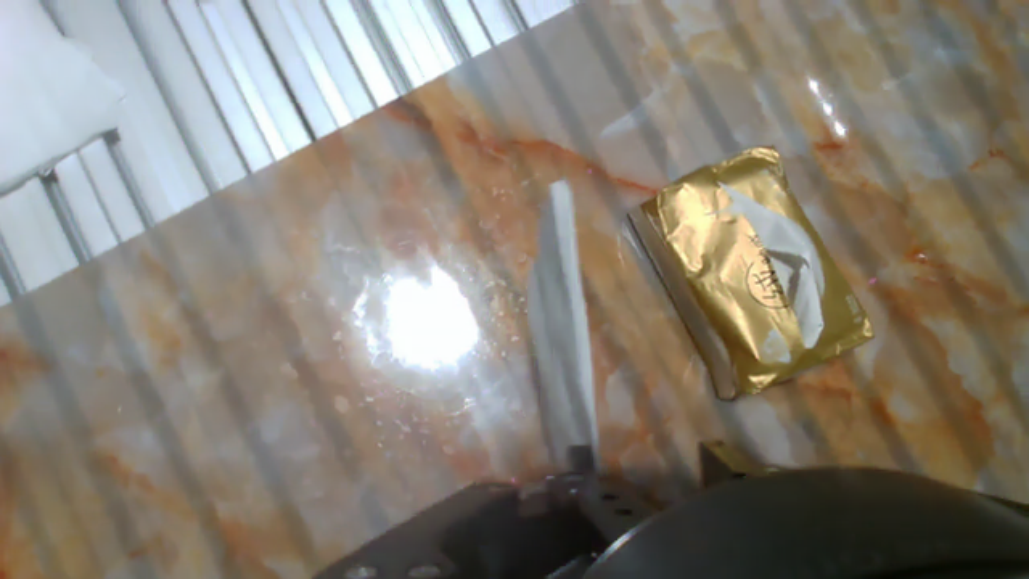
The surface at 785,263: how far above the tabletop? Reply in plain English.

Its height is 6 cm.

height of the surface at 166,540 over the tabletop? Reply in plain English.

Its height is 0 cm.

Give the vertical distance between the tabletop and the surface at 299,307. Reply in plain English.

Its height is 0 cm.

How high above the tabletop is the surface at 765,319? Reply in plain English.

It's 6 cm up.

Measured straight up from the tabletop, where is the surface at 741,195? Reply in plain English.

Its height is 6 cm.

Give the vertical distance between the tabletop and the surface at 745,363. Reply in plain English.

Its height is 5 cm.

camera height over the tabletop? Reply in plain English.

The camera is at 47 cm.

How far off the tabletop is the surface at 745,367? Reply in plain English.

Its height is 5 cm.

